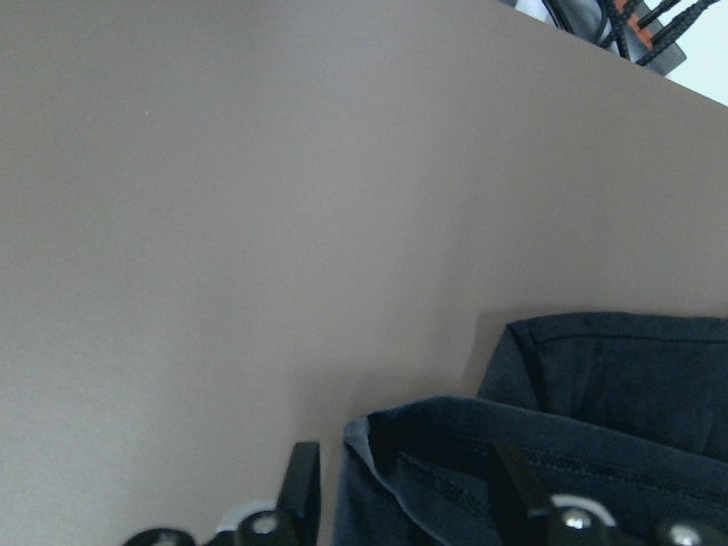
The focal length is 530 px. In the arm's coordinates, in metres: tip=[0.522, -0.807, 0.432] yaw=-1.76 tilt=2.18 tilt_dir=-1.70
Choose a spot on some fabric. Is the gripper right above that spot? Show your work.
Fabric: at (610, 400)
Spot straight below the gripper: (407, 463)
Gap right in the image ≈ 0.133 m
Gap up in the image ≈ 0.018 m
Image right, in the arm's axes = (cos(yaw), sin(yaw)) = (cos(-1.76), sin(-1.76)) = (-0.188, -0.982)
Image up, in the arm's axes = (-sin(yaw), cos(yaw)) = (0.982, -0.188)
Move = gap right × image right + gap up × image up = 0.133 × (-0.188, -0.982) + 0.018 × (0.982, -0.188) = (-0.007, -0.134) m
New position = tip + move = (0.522, -0.807) + (-0.007, -0.134) = (0.515, -0.941) m
Distance to move = √((-0.007)² + (-0.134)²) = 0.134 m
Lined up (within 0.02 m)? 0.134 ≥ 0.02, so no
